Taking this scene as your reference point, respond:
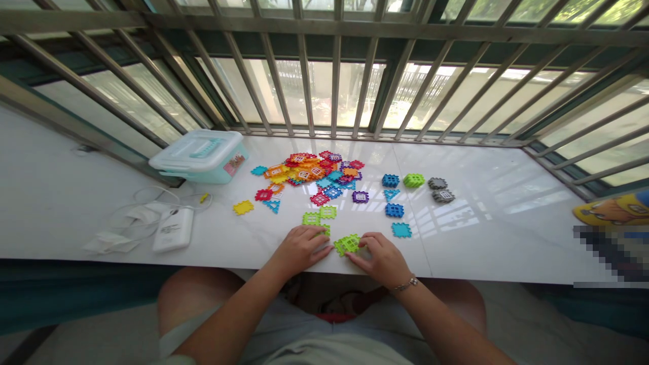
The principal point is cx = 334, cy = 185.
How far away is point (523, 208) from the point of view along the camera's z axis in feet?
2.953

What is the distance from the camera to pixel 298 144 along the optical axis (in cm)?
77.6

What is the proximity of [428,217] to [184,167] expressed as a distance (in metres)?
1.354

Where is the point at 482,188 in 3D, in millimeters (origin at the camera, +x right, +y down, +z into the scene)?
(940, 27, 997)

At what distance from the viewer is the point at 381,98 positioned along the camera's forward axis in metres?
0.608

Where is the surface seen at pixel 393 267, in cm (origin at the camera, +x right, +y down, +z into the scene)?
(12.2, 22.4, 32.3)

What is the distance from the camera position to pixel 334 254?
39.8 centimetres

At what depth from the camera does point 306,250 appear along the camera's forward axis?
34.2 cm

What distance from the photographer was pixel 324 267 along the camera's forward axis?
372 millimetres

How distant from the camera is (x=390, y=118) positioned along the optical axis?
3.747m

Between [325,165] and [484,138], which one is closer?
[325,165]

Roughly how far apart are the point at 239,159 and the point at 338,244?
518mm

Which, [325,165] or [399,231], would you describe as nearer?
[399,231]

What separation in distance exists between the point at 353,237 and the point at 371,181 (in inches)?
31.37

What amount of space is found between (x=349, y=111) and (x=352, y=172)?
720.5 centimetres

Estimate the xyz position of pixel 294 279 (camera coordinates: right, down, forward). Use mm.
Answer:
(-206, 635, 801)

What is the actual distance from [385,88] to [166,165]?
76.4 cm

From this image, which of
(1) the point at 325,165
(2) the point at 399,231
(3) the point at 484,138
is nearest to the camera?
(2) the point at 399,231

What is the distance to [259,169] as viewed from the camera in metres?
0.584

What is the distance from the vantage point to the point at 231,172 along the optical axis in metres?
0.552

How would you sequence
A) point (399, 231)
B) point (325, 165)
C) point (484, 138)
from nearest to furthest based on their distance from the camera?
1. point (399, 231)
2. point (325, 165)
3. point (484, 138)

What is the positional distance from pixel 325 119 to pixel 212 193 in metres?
4.066
